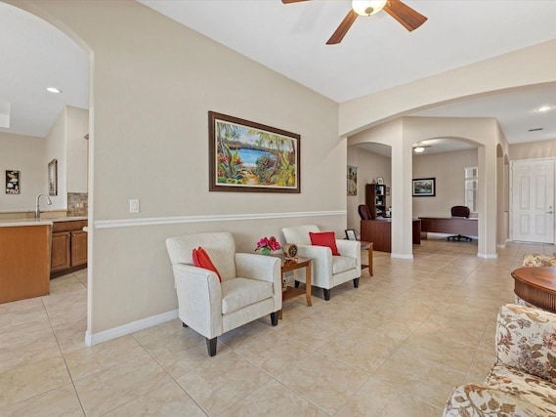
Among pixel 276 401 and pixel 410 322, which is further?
pixel 410 322

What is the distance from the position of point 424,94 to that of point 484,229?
3.50m

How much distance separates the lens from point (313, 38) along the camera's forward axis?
9.70 feet

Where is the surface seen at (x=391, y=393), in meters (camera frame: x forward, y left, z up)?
(1.63, -0.69, -1.12)

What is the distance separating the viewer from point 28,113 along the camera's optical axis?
5262mm

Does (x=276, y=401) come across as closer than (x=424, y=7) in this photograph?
Yes

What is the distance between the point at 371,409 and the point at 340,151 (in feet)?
13.3

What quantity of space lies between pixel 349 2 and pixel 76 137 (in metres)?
5.07

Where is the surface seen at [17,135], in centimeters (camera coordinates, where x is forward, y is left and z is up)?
(654, 623, 175)

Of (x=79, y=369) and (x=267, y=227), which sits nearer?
(x=79, y=369)

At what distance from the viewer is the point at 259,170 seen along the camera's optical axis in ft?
11.5

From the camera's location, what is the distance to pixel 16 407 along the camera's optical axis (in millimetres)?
1549

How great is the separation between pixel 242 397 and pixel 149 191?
189cm

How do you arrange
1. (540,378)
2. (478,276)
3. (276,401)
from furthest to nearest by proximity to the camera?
(478,276)
(276,401)
(540,378)

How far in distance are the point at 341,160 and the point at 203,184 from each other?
2.83 meters

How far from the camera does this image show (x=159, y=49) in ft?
8.61

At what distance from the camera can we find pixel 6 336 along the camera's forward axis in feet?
7.82

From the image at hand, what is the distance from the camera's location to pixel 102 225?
2289 mm

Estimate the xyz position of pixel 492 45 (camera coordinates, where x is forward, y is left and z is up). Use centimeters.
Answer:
(302, -244, 185)

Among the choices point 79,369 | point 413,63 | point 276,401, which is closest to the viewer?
point 276,401

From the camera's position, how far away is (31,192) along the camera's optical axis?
22.1ft

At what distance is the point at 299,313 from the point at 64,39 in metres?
3.86

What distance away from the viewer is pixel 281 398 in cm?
159
